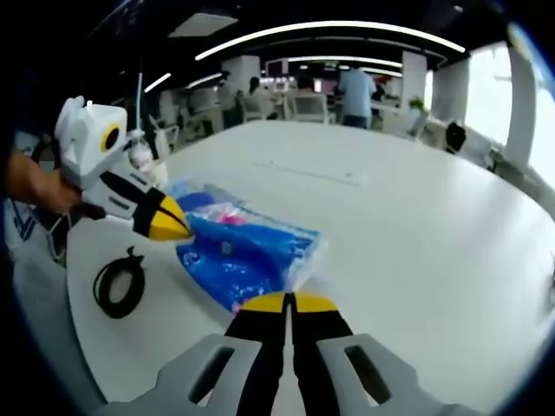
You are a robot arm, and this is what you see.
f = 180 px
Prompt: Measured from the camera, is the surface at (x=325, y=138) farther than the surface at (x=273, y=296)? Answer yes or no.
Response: yes

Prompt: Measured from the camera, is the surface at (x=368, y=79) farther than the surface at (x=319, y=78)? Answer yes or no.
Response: no

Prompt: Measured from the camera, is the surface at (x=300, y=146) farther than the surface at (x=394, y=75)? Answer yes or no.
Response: no

